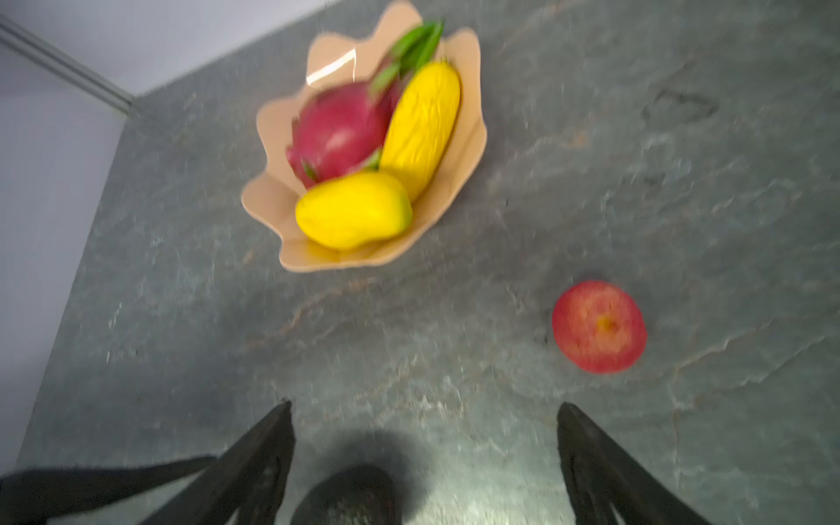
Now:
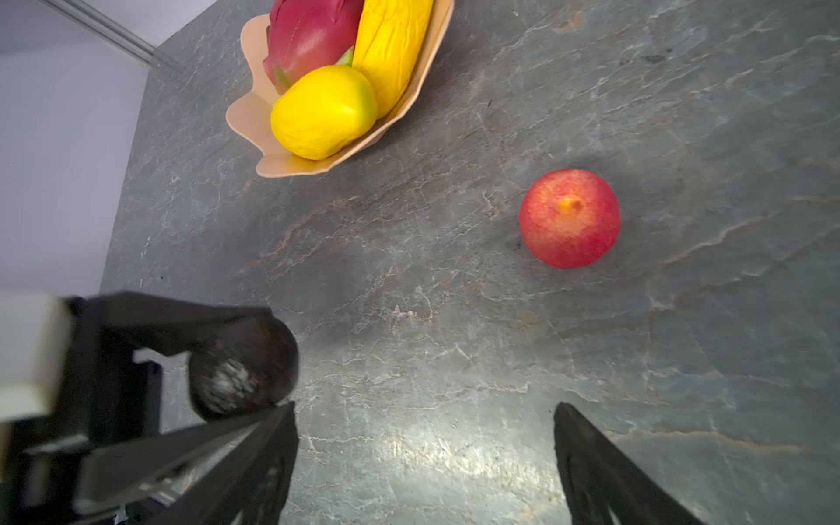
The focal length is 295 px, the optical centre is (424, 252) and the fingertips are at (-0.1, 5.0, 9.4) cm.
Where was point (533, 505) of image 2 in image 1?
out of view
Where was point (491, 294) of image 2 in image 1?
[522, 389]
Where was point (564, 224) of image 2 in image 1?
[604, 342]
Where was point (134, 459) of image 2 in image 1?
out of view
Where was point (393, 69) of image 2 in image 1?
[420, 170]
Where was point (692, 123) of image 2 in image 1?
[689, 241]
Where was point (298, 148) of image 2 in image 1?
[325, 241]
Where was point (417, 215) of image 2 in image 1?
[441, 303]
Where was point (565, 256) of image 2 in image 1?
[603, 366]
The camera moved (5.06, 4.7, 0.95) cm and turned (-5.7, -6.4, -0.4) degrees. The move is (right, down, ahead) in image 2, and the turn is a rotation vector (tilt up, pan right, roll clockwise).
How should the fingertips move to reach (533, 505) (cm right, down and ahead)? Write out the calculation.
Match in image 1: out of view, so can't triangulate
Depth by eye: about 17.9 cm
Right of the camera: about 6.6 cm
Down from the camera: about 14.5 cm
Offset = (right, down, depth) - fingertips = (6.6, 14.5, 17.9) - (-0.1, 5.0, 9.4) = (6.7, 9.5, 8.5) cm
Is that point where the fingertips would close? no
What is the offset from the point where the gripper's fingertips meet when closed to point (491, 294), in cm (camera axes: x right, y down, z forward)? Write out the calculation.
Match in image 1: (522, 389)
Lens distortion: small, but non-square pixels can throw off triangulation
Depth by eye: about 21.2 cm
Right of the camera = (x - centre x) * depth / focal length = (491 - 424) * 21.2 / 295 = 4.8 cm
Down from the camera = (y - centre y) * depth / focal length = (294 - 252) * 21.2 / 295 = 3.0 cm
Offset = (right, down, depth) - fingertips = (4.8, 3.0, 21.2) - (-0.1, 5.0, 9.4) = (4.9, -2.0, 11.8) cm
Is that point where the fingertips would close? no
